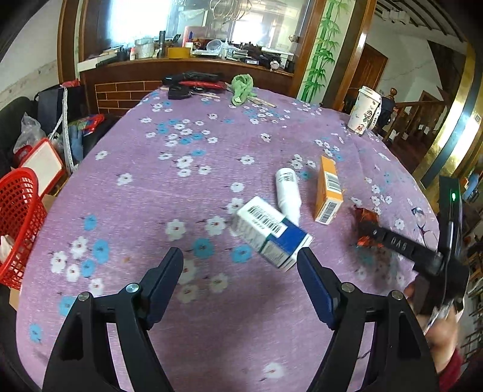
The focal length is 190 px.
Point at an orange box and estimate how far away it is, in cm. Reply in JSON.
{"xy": [329, 190], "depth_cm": 21.6}
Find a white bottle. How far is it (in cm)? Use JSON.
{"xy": [288, 193], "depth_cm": 22.7}
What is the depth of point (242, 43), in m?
0.656
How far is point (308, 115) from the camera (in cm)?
54.2
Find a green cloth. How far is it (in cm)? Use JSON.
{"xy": [243, 87], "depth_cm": 47.8}
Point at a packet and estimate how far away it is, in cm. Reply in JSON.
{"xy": [364, 216], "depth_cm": 23.1}
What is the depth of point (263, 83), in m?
0.721
